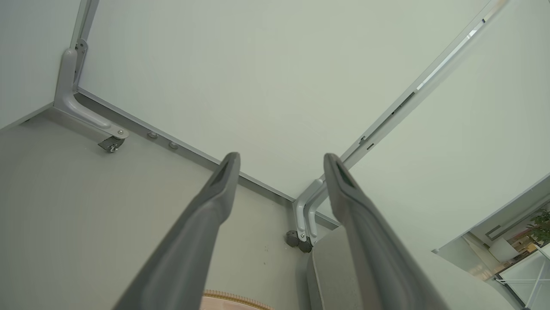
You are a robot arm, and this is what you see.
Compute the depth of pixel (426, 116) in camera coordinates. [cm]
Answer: 80.3
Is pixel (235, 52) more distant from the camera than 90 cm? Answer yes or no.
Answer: No.
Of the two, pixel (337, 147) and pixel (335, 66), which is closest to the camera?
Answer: pixel (335, 66)
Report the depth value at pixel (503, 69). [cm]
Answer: 72.3
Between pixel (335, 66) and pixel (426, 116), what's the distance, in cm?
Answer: 43.3
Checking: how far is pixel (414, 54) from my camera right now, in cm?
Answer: 68.5
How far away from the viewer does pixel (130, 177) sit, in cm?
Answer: 64.4
